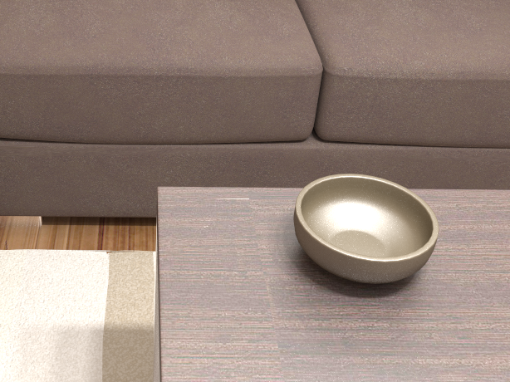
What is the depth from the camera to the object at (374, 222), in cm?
117.9
